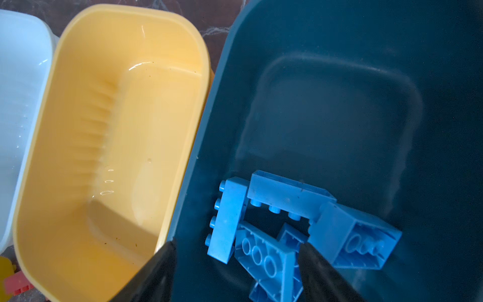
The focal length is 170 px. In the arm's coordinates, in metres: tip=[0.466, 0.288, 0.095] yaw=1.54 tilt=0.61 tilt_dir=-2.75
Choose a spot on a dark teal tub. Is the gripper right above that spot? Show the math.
Dark teal tub: pixel (339, 39)
Going straight down, the gripper lands at: (254, 213)
Offset right in the picture ≈ 0.073 m
Offset up in the picture ≈ 0.135 m
Picture right, in the arm's axes = (cos(yaw), sin(yaw)) = (cos(1.54), sin(1.54)) = (0.031, 1.000)
Picture up, in the arm's axes = (-sin(yaw), cos(yaw)) = (-1.000, 0.031)
Move = offset right * picture right + offset up * picture up = 0.073 * (0.031, 1.000) + 0.135 * (-1.000, 0.031) = (-0.133, 0.077) m
Goal = tip + move = (0.466, 0.288) + (-0.133, 0.077) = (0.333, 0.365) m
Length of the move = sqrt((-0.133)^2 + 0.077^2) = 0.154 m
Lined up (within 0.02 m)? 0.154 >= 0.02, so no
